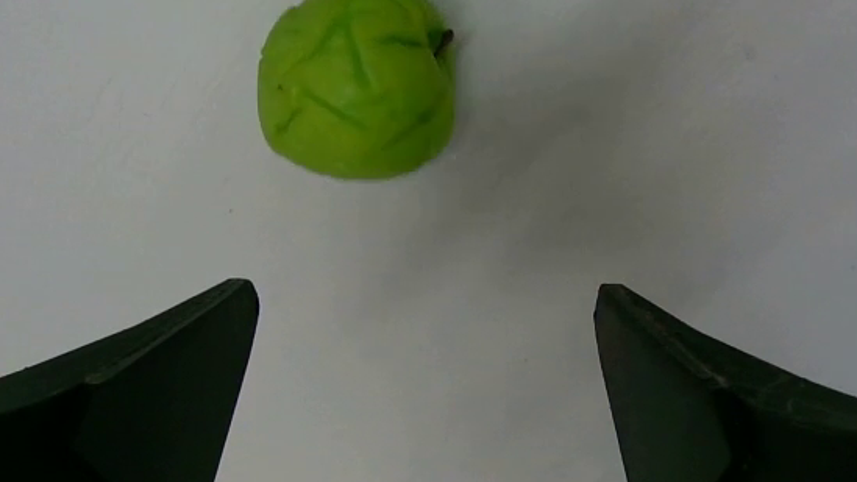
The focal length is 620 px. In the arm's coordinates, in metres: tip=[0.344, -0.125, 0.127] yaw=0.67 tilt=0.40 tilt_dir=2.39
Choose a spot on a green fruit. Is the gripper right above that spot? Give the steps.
Green fruit: at (356, 105)
Spot straight below the gripper: (451, 132)
Error right in the picture ~ -0.024 m
Error up in the picture ~ 0.031 m
Picture right, in the arm's axes = (cos(yaw), sin(yaw)) = (cos(0.67), sin(0.67)) = (0.784, 0.621)
Picture up, in the arm's axes = (-sin(yaw), cos(yaw)) = (-0.621, 0.784)
Move = error right * picture right + error up * picture up = -0.024 * (0.784, 0.621) + 0.031 * (-0.621, 0.784) = (-0.038, 0.009) m
New position = tip + move = (0.344, -0.125) + (-0.038, 0.009) = (0.306, -0.116) m
Distance to move = sqrt((-0.038)**2 + 0.009**2) = 0.039 m
Lined up (within 0.02 m)? 0.039 >= 0.02, so no
